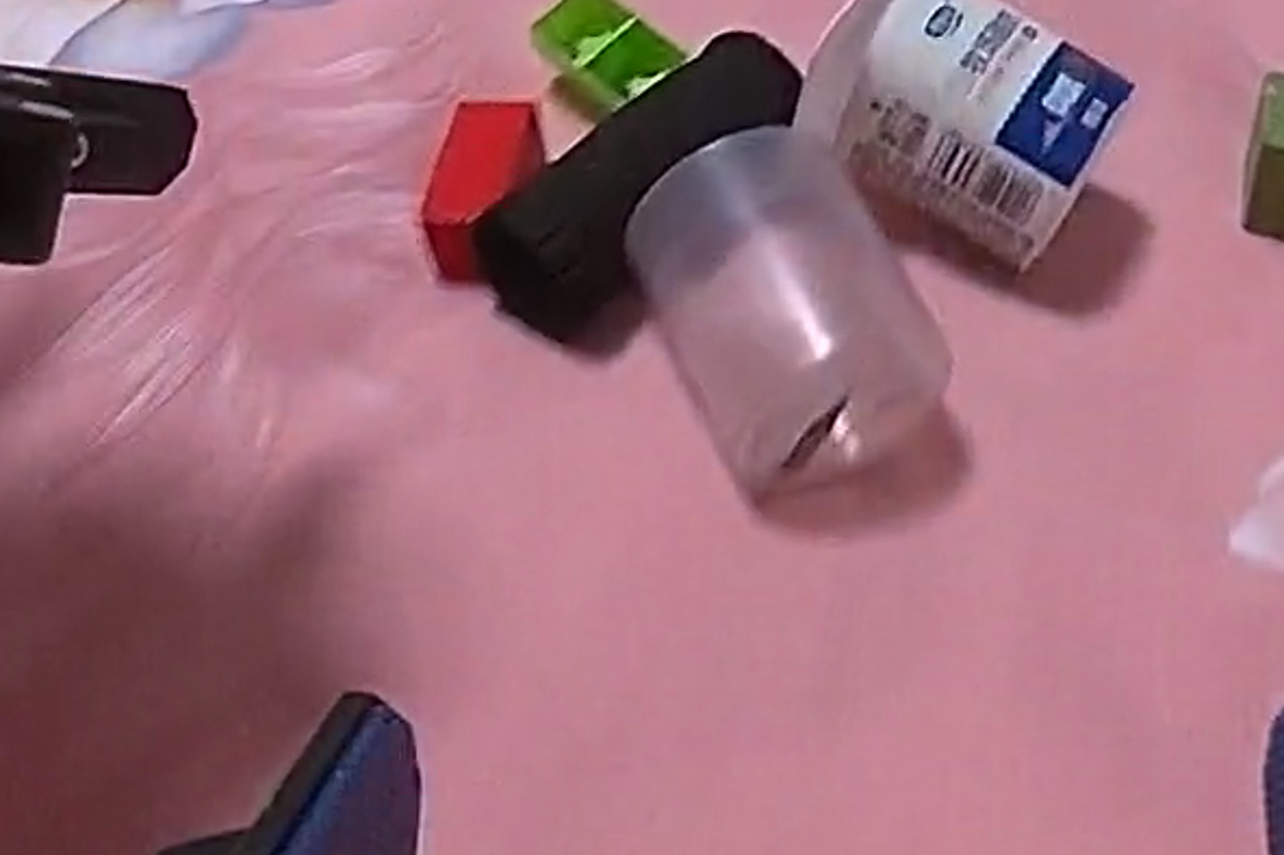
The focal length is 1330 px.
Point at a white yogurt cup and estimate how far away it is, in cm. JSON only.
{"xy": [979, 113], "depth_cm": 27.7}
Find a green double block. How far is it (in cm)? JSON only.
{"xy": [604, 44], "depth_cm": 32.2}
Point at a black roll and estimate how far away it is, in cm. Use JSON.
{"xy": [632, 192], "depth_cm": 27.8}
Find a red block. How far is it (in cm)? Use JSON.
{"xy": [480, 185], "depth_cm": 28.9}
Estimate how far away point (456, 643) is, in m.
0.23
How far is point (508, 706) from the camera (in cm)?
22.0
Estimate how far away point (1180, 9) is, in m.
0.37
